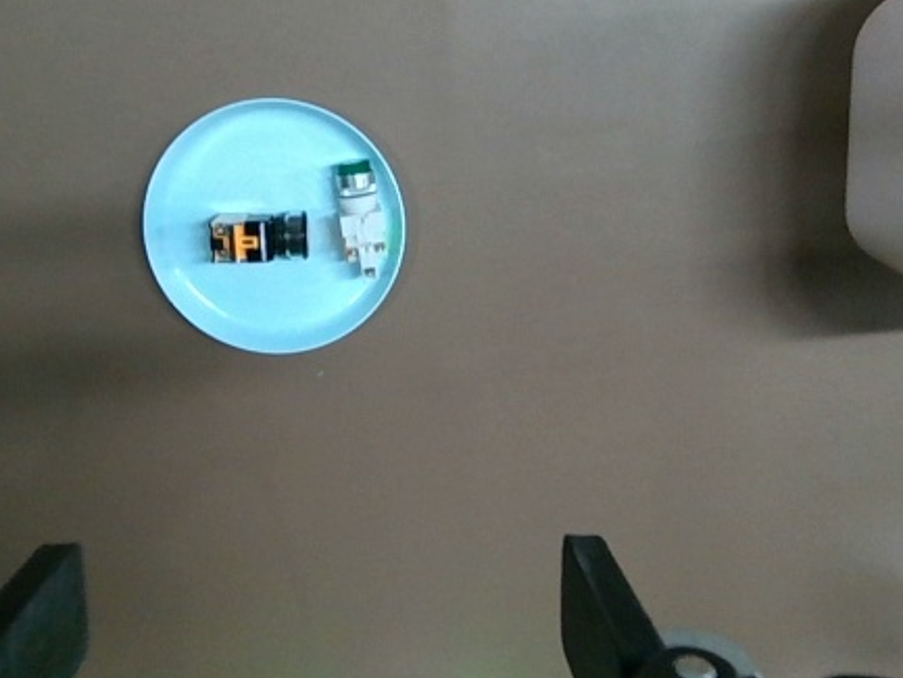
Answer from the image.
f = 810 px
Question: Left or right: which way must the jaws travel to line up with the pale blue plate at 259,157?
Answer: left

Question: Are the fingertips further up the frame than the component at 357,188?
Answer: no

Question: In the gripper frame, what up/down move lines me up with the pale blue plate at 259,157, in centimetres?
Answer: up: 9.2 cm

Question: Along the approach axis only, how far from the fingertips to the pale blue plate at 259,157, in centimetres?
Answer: 41.7 cm

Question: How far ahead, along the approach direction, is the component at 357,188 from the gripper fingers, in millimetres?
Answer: 400 mm

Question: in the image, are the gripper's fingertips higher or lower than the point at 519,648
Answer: higher

